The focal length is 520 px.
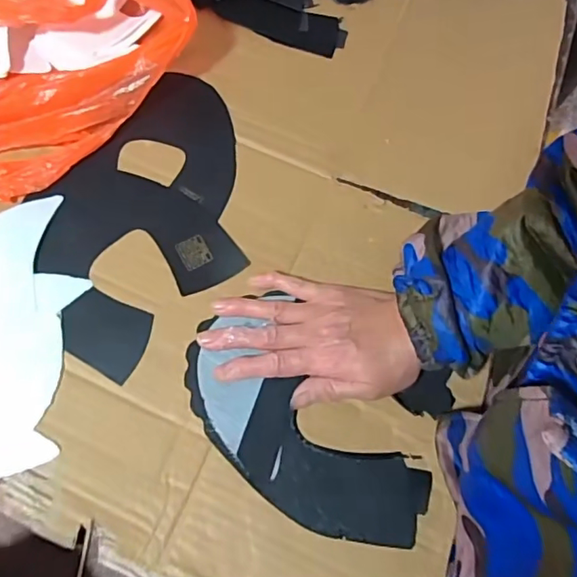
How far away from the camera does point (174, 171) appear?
497 millimetres

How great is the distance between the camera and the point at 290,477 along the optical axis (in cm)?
41.7

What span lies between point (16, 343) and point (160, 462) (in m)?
0.148

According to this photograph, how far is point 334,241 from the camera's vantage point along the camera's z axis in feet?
1.608

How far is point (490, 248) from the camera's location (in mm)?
395

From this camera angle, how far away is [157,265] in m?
0.461

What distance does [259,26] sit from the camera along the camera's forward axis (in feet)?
1.853

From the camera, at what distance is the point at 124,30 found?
53.5 centimetres

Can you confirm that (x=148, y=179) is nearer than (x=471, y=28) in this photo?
Yes

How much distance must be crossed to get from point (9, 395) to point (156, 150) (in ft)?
0.810

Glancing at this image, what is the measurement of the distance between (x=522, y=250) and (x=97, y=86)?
0.413 meters

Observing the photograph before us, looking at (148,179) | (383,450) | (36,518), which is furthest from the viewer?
(148,179)

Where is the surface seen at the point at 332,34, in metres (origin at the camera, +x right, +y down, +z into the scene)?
(0.052, -0.304, 0.583)

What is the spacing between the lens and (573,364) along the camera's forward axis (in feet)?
0.742

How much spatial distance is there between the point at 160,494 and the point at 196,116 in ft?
1.121

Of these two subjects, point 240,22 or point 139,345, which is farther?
point 240,22

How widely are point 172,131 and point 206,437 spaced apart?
287 mm

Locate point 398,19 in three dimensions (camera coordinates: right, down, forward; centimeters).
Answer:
(13.6, -33.1, 59.9)

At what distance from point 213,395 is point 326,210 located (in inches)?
7.81

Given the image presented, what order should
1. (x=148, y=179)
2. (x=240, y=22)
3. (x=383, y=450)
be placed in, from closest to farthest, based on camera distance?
1. (x=383, y=450)
2. (x=148, y=179)
3. (x=240, y=22)

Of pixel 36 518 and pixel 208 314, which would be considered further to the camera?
pixel 208 314

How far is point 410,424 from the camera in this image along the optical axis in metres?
0.440

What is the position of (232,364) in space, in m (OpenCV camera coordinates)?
(-0.045, 0.058, 0.434)
